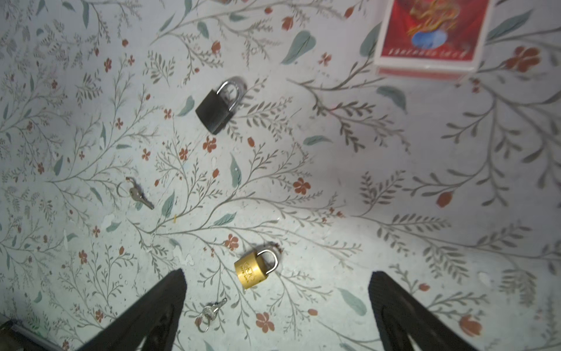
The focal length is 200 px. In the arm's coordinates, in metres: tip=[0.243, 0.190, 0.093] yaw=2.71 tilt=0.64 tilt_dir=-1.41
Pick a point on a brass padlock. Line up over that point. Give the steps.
Brass padlock: at (250, 266)
Spot straight below the gripper: (311, 238)
Error right in the picture ≈ -0.053 m
Error up in the picture ≈ -0.026 m
Picture right, in the arm's axes = (cos(yaw), sin(yaw)) = (cos(2.71), sin(2.71)) = (-0.908, 0.418)
Picture up, in the arm's axes = (-sin(yaw), cos(yaw)) = (-0.418, -0.908)
Move = error right · picture right + error up · picture up = -0.053 · (-0.908, 0.418) + (-0.026) · (-0.418, -0.908) = (0.059, 0.001) m
New position = tip + move = (0.243, 0.190) + (0.059, 0.001) = (0.302, 0.191) m
Distance to move = √(0.059² + 0.001²) = 0.059 m
Lined up already (within 0.02 m)? 0.059 ≥ 0.02, so no
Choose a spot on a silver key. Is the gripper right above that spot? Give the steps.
Silver key: at (135, 193)
Spot straight below the gripper: (311, 238)
Error right in the picture ≈ -0.211 m
Error up in the picture ≈ 0.033 m
Picture right, in the arm's axes = (cos(yaw), sin(yaw)) = (cos(2.71), sin(2.71)) = (-0.908, 0.418)
Picture up, in the arm's axes = (-sin(yaw), cos(yaw)) = (-0.418, -0.908)
Move = error right · picture right + error up · picture up = -0.211 · (-0.908, 0.418) + 0.033 · (-0.418, -0.908) = (0.178, -0.118) m
New position = tip + move = (0.243, 0.190) + (0.178, -0.118) = (0.421, 0.072) m
Distance to move = √(0.178² + (-0.118)²) = 0.214 m
Lined up (within 0.02 m)? 0.214 ≥ 0.02, so no
